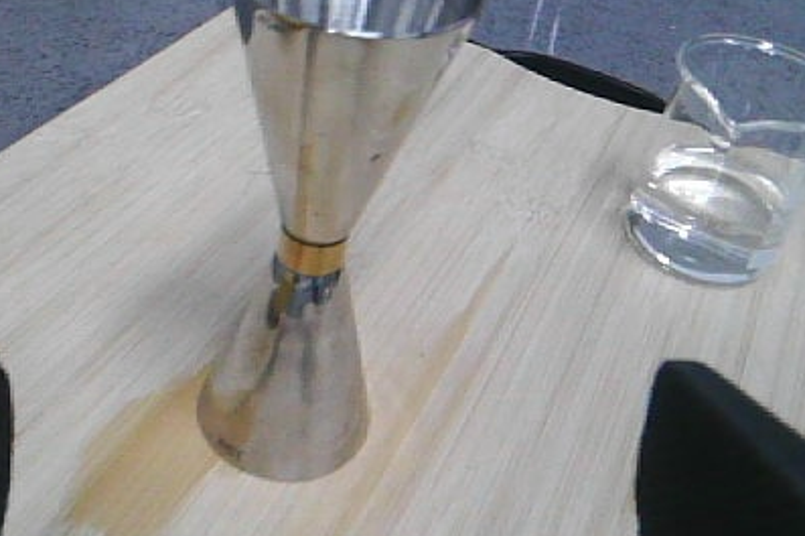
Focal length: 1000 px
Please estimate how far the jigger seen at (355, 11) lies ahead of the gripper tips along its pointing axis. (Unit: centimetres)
About 8.8 cm.

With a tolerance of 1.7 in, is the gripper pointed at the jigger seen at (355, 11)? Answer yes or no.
Yes.

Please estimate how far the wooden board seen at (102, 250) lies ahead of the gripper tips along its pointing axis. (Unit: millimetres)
About 147 mm.

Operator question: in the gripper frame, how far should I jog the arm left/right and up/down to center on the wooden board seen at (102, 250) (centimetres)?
Left: 6.1 cm, then down: 5.2 cm.

